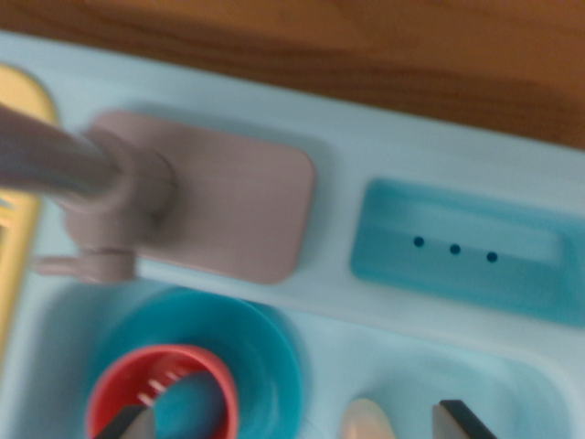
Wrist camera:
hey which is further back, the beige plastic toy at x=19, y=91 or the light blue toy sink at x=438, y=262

light blue toy sink

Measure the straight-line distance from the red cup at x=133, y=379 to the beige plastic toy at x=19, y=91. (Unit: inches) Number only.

4.8

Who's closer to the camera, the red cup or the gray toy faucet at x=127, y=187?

gray toy faucet

